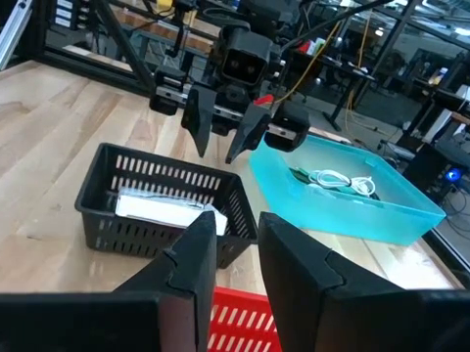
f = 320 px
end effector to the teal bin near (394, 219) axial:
28.7 centimetres.
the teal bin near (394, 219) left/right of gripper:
Right.
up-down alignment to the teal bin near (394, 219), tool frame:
15.4 centimetres down.
